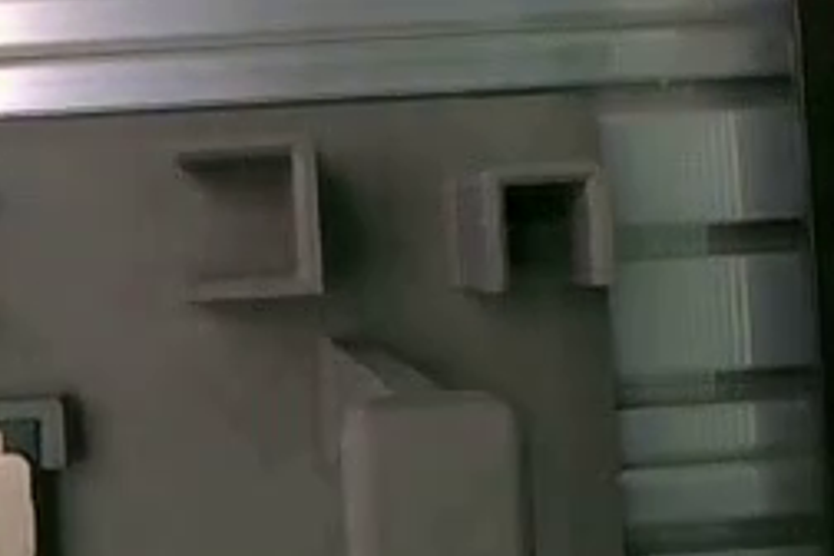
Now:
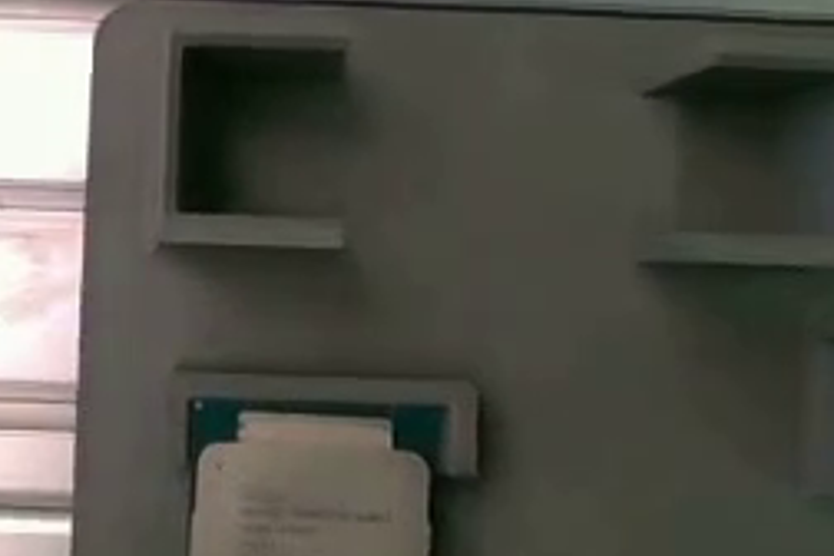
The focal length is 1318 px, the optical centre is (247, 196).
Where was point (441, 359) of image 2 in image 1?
[49, 382]
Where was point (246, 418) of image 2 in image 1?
out of view
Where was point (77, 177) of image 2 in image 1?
out of view
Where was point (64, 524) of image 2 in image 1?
out of view
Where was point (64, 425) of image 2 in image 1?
out of view
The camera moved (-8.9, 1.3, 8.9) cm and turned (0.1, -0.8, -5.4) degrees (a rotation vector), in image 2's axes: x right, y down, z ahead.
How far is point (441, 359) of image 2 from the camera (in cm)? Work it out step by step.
In image 1: (49, 382)
Lens distortion: small
Without the rotation = (49, 382) rotated by (-0.1, 0.8, 5.4) degrees = (51, 365)
Parallax in x = 51 - 441 = -390 px
Pixels from centre = 51 - 247 = -196 px
Depth = (focal length * move right - pixels from centre * move ahead) / parallax = (1318 * (-8.9) - (-196) * 8.9) / (-390) = (-11730.2 - (-1744.4)) / (-390) = -9985.8 / (-390) = 25.6 cm
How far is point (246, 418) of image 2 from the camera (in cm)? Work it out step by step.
In image 1: out of view, so can't triangulate
Depth: about 24.1 cm
